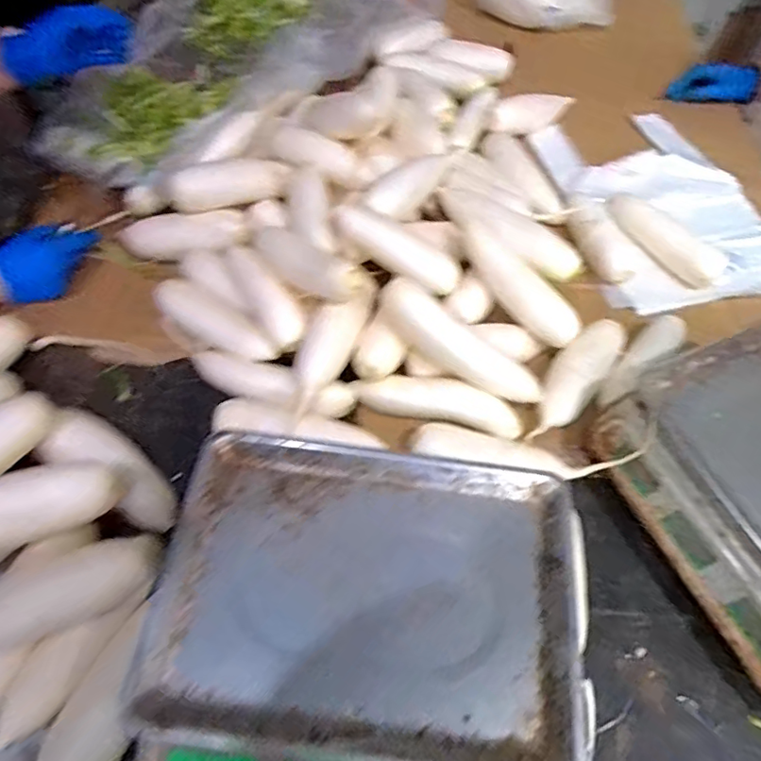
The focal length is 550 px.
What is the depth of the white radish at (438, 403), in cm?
67.8
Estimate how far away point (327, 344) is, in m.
0.610
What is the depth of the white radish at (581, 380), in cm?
67.1
